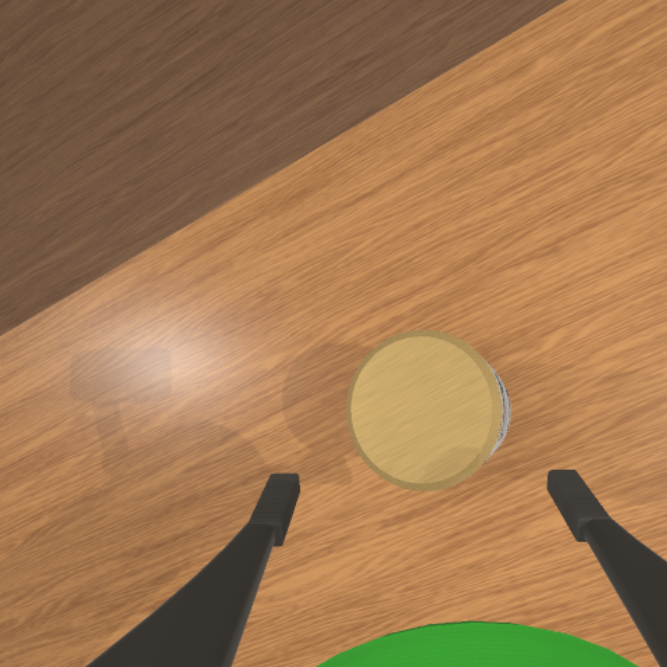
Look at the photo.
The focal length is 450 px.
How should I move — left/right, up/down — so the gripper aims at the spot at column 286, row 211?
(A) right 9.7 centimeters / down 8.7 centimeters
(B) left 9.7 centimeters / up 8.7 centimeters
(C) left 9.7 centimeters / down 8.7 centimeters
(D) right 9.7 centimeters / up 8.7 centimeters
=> B
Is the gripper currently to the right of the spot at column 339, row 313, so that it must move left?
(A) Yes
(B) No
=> A
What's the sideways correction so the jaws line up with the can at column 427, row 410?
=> Right 0.6 centimeters.
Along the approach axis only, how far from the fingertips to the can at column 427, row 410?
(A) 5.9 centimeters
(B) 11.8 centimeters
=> A
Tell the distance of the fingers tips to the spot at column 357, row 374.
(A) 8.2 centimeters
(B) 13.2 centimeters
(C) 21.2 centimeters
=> A
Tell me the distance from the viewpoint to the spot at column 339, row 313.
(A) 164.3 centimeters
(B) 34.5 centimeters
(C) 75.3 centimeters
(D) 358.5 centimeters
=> B
